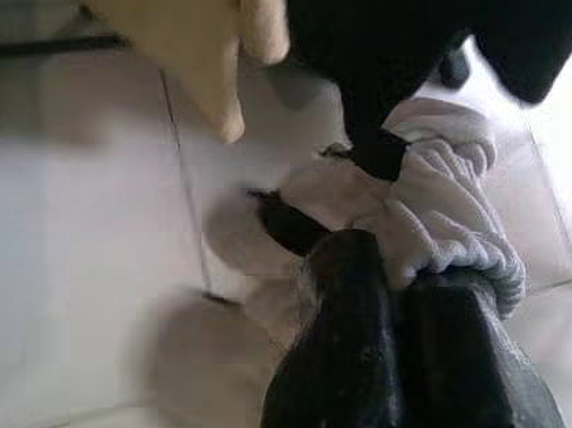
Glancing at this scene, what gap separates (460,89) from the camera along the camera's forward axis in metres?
0.895

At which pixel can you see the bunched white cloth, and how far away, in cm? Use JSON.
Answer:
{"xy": [443, 218], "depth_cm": 8.8}

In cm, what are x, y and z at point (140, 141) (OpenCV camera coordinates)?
(-21.4, -10.7, 84.7)

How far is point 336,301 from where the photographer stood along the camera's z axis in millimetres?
71

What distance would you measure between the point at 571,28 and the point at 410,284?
16.34 inches

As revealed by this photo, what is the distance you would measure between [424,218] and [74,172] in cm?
81.2

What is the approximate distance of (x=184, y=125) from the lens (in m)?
0.856

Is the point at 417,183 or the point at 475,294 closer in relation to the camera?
the point at 475,294

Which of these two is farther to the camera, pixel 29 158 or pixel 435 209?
pixel 29 158

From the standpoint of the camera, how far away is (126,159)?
0.840 meters

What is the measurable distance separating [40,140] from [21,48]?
14.4 cm

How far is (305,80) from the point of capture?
0.880 m

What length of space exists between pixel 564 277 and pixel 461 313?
89.1 centimetres

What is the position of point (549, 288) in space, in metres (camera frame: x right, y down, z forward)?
(0.420, 0.120, 0.850)

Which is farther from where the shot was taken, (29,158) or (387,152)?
(29,158)

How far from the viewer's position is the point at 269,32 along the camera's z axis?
39.5 cm

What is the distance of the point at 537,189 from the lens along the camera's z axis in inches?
34.63

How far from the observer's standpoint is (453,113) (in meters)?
0.127
